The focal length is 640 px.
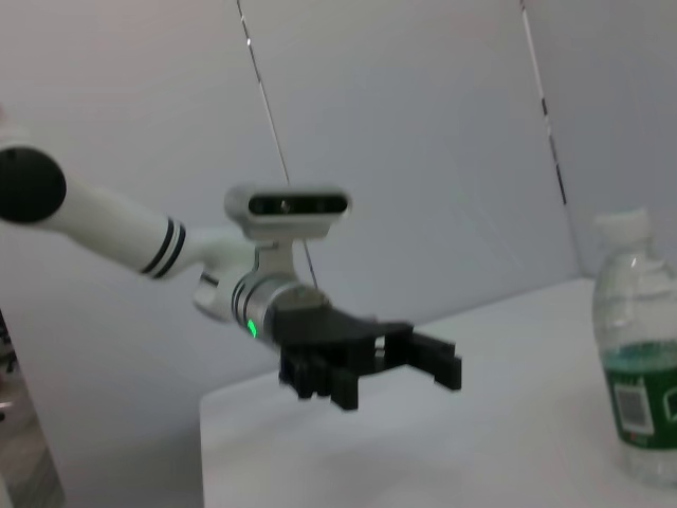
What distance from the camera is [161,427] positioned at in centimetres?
87.4

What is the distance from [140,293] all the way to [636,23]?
69.3 cm

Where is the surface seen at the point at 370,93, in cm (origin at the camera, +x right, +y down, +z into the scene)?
(3.5, -22.7, 90.1)

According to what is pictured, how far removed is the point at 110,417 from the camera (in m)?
0.859

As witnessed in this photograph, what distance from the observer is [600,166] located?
87.6 cm

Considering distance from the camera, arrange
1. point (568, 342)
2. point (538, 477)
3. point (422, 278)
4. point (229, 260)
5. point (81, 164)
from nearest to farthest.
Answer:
point (538, 477) < point (229, 260) < point (568, 342) < point (81, 164) < point (422, 278)

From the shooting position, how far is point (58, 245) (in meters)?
0.827

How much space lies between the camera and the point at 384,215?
3.022ft

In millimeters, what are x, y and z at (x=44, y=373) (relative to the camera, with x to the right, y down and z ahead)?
(-388, 152, 835)

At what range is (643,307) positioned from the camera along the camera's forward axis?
1.292ft

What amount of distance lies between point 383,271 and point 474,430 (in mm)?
398

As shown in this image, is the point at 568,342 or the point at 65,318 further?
the point at 65,318

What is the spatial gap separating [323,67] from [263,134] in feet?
0.409

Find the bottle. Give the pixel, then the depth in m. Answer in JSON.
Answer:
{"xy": [641, 360], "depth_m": 0.392}

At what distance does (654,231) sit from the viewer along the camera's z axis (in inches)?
31.84

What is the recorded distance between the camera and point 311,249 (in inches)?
35.55

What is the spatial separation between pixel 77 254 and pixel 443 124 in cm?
53.1

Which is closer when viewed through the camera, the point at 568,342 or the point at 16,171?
the point at 16,171
